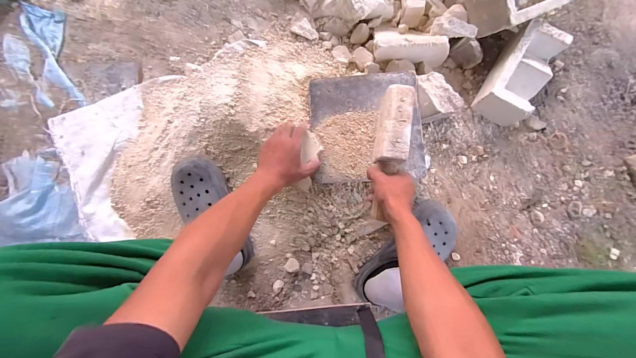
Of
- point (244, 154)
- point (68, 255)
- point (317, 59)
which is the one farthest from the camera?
point (317, 59)

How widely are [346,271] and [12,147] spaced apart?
900 millimetres

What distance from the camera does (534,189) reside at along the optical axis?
2.191 ft

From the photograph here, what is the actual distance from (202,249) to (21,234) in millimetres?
687

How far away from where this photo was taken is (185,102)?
2.216 feet

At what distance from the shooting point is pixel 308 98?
660mm

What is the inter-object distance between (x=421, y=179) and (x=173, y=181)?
21.96 inches

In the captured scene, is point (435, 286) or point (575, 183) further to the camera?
point (575, 183)

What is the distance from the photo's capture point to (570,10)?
704 mm

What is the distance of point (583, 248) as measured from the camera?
0.642 meters

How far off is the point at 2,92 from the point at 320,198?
0.892 metres

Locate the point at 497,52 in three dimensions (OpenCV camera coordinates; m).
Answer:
(0.444, -0.313, 0.704)

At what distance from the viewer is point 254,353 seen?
34.1 centimetres

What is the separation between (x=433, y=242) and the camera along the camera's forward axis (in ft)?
1.993

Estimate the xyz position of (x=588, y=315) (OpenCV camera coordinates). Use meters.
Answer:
(0.264, 0.133, 0.277)

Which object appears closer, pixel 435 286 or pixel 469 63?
pixel 435 286

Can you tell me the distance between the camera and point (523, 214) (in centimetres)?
66.3

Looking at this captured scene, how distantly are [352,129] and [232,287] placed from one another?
469 mm

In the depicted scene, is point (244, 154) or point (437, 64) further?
point (437, 64)

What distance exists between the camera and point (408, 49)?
65.3cm

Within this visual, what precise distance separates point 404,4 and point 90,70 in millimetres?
823

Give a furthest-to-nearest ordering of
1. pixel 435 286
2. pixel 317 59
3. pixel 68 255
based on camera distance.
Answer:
pixel 317 59 → pixel 435 286 → pixel 68 255

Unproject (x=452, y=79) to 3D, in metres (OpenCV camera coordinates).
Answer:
(0.340, -0.253, 0.723)
